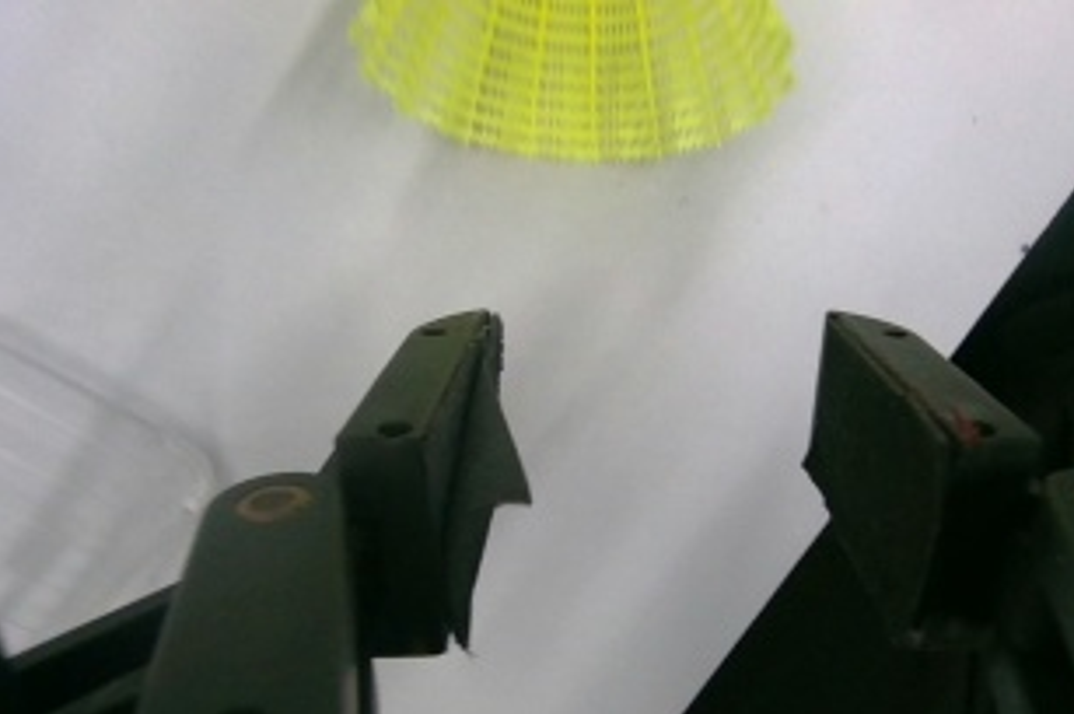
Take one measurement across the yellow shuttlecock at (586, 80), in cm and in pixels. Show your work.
Actual span ≈ 8.0 cm
Edge pixels: (369, 80), (788, 80)
Apparent span = 788 − 369 = 419 px
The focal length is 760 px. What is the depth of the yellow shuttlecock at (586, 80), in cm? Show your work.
Distance from the camera = focal length × actual span / apparent span = 760 × 8.0 / 419 = 14.5 cm
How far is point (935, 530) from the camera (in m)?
0.079
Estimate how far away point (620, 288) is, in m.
0.156
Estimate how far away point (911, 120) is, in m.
0.157
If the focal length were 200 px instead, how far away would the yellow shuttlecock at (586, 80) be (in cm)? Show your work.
Distance from the camera = focal length × actual span / apparent span = 200 × 8.0 / 419 = 3.8 cm
